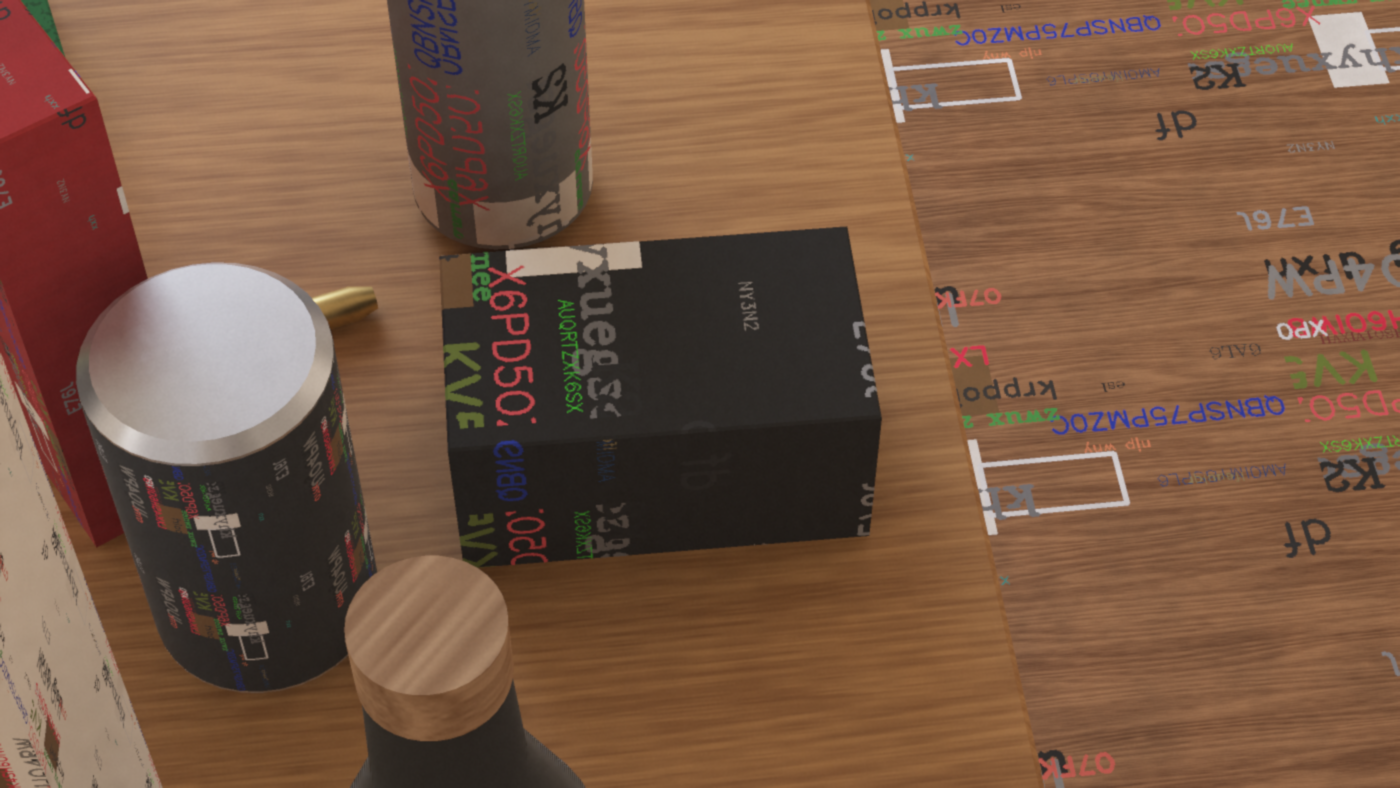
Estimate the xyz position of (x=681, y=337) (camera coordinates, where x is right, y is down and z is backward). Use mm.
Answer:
(-5, -16, -697)

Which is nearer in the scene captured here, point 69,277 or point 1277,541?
point 69,277

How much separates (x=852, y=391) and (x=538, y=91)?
0.142 meters

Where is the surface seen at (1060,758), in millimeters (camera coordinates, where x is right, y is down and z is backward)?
(230, 233, -1531)

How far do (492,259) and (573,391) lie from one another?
0.056 metres

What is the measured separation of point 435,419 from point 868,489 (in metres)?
0.143

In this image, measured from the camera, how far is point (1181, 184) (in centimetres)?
182.8

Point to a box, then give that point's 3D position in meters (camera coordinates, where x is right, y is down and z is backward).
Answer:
(658, 396), at (-0.012, 0.001, -0.684)

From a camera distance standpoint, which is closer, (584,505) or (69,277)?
(69,277)

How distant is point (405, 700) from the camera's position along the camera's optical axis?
434mm

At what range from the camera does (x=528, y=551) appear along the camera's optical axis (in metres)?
0.717

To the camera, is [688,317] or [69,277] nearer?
[69,277]

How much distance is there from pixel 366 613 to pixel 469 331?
0.863ft

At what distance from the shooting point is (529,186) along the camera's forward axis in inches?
30.29

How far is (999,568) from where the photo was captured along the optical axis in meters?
1.618

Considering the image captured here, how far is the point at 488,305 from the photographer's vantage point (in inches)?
27.73

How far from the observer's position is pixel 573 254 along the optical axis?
28.20 inches

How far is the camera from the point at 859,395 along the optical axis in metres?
0.685
